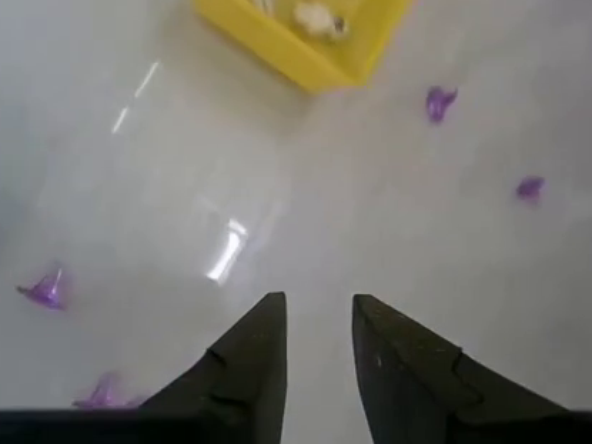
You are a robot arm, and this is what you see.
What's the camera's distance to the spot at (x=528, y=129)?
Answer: 0.356 metres
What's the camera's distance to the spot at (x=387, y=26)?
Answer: 0.253 metres
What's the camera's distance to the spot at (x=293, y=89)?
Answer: 0.290 metres
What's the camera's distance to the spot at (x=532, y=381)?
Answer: 0.339 metres
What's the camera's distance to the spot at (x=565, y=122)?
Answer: 0.370 metres
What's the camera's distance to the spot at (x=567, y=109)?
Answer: 0.372 metres
